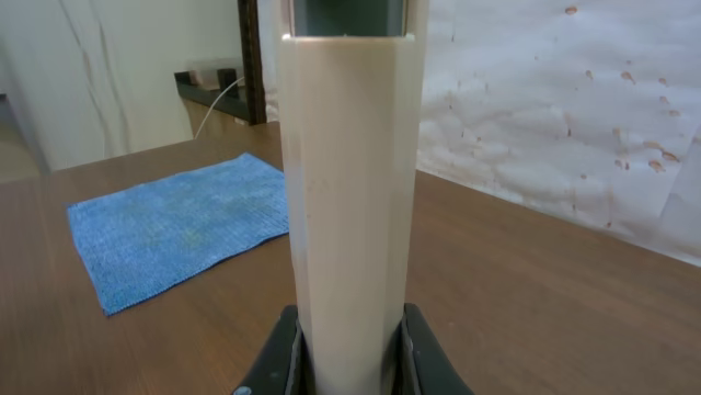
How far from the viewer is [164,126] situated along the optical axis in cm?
165.1

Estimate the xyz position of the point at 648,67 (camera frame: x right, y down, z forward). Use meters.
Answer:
(0.312, -0.137, 0.369)

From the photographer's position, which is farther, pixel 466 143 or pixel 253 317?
pixel 466 143

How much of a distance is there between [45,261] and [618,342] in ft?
1.965

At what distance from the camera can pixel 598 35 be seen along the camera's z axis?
393 mm

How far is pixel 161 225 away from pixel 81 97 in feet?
4.333

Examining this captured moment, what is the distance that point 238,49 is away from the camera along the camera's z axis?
1727mm

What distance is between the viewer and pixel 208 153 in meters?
0.740

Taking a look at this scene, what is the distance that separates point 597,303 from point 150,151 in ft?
2.646

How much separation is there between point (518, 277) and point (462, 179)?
230mm

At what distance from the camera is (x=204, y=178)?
619 mm

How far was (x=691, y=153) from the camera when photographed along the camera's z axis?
36.3 centimetres

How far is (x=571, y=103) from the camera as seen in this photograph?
0.431 m

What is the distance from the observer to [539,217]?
478 millimetres

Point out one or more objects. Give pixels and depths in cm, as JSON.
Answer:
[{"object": "pipette", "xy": [349, 198], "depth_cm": 6.2}]

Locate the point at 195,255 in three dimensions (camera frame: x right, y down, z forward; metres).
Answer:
(-0.180, 0.065, 0.421)

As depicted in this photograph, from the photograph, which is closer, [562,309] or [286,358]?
[286,358]

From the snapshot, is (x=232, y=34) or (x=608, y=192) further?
(x=232, y=34)
